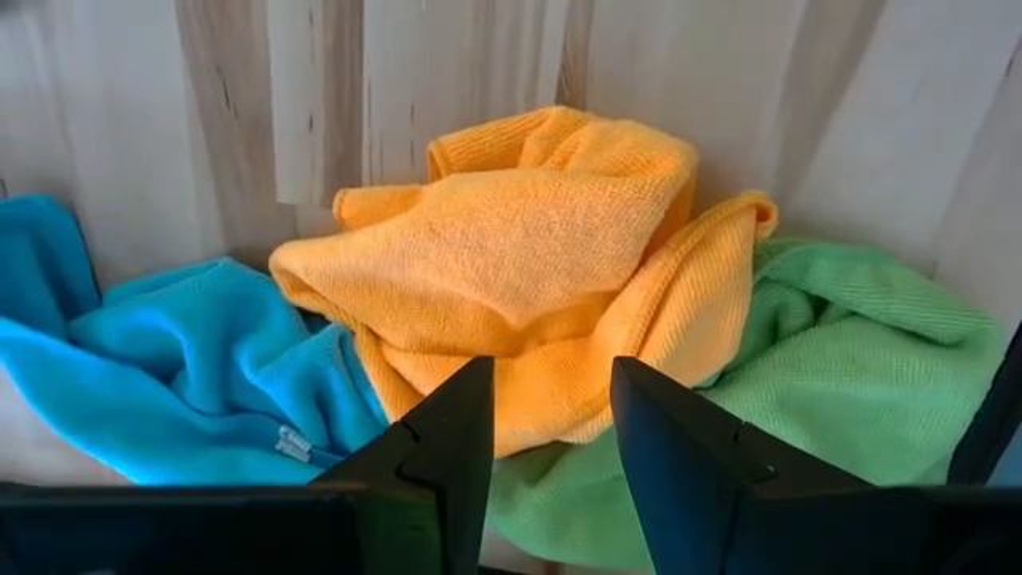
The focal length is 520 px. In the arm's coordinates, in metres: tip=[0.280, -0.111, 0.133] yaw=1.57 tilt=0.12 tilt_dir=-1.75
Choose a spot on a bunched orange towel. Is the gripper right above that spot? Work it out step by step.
Bunched orange towel: pixel (511, 272)
Where the gripper would land: (571, 265)
Offset right in the image ≈ -0.023 m
Offset up in the image ≈ -0.005 m
Image right, in the arm's axes = (cos(yaw), sin(yaw)) = (cos(1.57), sin(1.57)) = (0.001, 1.000)
Image up, in the arm's axes = (-sin(yaw), cos(yaw)) = (-1.000, 0.001)
Move = offset right × image right + offset up × image up = -0.023 × (0.001, 1.000) + (-0.005) × (-1.000, 0.001) = (0.005, -0.023) m
Goal = tip + move = (0.280, -0.111) + (0.005, -0.023) = (0.285, -0.134) m
Distance to move = √(0.005² + (-0.023)²) = 0.024 m
Lined up (within 0.02 m)? 0.024 ≥ 0.02, so no
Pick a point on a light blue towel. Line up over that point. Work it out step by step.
Light blue towel: pixel (178, 360)
Where the gripper would land: (571, 265)
Offset right in the image ≈ -0.200 m
Offset up in the image ≈ -0.063 m
Image right, in the arm's axes = (cos(yaw), sin(yaw)) = (cos(1.57), sin(1.57)) = (0.001, 1.000)
Image up, in the arm's axes = (-sin(yaw), cos(yaw)) = (-1.000, 0.001)
Move = offset right × image right + offset up × image up = -0.200 × (0.001, 1.000) + (-0.063) × (-1.000, 0.001) = (0.063, -0.200) m
Goal = tip + move = (0.280, -0.111) + (0.063, -0.200) = (0.343, -0.311) m
Distance to move = √(0.063² + (-0.200)²) = 0.210 m
Lined up already (within 0.02 m)? 0.210 ≥ 0.02, so no
